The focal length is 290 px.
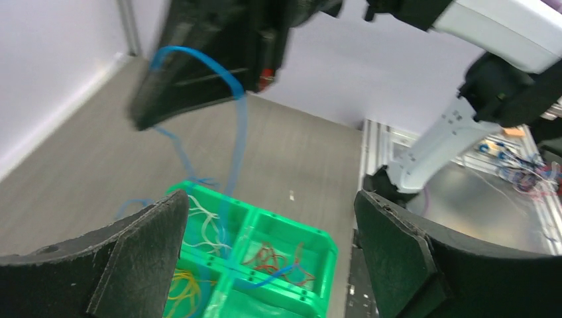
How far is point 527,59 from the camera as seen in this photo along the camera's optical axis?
30.7 centimetres

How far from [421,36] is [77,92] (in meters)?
0.835

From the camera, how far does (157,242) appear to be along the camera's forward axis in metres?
0.106

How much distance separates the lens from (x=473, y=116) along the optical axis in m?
0.401

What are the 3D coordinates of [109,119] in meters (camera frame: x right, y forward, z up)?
(-0.411, 0.680, 0.096)

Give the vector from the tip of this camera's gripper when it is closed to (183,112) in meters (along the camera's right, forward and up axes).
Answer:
(-0.063, 0.043, 0.050)

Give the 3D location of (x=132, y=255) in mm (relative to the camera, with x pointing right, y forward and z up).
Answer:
(-46, 88, -30)

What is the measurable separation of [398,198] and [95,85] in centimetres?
77.5

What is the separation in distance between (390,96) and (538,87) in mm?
466

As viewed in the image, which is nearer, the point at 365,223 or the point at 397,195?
the point at 365,223

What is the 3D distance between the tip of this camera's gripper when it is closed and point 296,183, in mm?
535

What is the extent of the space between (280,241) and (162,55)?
47.8cm

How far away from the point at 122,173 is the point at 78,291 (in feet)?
2.014

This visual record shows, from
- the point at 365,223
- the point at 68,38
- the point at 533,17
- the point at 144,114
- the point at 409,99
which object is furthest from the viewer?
the point at 409,99

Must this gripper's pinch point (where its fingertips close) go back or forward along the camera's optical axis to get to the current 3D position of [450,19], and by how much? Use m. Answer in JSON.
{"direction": "forward", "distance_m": 0.103}

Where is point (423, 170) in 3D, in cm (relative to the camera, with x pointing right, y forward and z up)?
(25.1, 50.0, -1.9)

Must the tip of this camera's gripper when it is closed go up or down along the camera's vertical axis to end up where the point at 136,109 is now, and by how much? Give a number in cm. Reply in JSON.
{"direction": "up", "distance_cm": 4.9}

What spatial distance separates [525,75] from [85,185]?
0.740 meters

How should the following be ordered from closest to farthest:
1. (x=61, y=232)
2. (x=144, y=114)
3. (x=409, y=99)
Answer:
(x=144, y=114) → (x=61, y=232) → (x=409, y=99)

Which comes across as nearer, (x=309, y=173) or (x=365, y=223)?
(x=365, y=223)

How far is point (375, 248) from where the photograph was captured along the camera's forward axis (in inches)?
4.66

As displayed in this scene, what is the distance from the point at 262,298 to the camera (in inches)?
19.56

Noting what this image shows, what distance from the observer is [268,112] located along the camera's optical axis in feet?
2.640

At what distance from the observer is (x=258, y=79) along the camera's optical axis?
0.659 feet

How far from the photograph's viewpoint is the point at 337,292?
0.550m

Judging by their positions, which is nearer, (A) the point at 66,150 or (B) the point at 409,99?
(A) the point at 66,150

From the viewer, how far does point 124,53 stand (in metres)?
0.842
